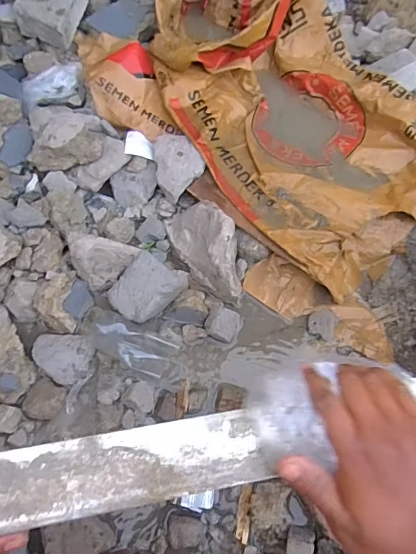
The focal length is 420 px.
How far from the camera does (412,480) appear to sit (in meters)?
0.27

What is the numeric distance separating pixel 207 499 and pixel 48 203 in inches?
20.83

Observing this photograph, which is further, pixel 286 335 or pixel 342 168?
pixel 342 168

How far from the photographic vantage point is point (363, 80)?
847 millimetres

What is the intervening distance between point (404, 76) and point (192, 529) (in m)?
0.90

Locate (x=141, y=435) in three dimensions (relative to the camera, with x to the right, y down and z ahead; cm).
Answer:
(-4.8, 11.4, 30.1)

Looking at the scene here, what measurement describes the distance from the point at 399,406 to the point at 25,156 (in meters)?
0.70

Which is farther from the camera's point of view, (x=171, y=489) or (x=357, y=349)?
(x=357, y=349)

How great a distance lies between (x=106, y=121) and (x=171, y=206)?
0.700 ft

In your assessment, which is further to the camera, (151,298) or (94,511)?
(151,298)

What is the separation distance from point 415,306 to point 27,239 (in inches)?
26.00

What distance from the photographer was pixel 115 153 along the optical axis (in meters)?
0.75

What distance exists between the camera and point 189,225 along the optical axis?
0.71m

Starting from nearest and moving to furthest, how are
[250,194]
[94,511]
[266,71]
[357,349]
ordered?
[94,511]
[357,349]
[250,194]
[266,71]

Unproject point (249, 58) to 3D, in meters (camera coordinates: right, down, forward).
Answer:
(0.082, -0.432, 0.827)

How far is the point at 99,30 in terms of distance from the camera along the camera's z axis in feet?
2.79

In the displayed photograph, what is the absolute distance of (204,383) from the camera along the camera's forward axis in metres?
0.64

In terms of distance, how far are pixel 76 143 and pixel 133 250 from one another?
21.5cm

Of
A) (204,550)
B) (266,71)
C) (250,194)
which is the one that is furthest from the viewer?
(266,71)

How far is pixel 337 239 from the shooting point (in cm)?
70.4

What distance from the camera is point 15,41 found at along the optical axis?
32.64 inches

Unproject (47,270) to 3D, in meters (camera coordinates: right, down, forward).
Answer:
(-0.262, -0.011, 0.681)

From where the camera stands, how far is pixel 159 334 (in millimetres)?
654
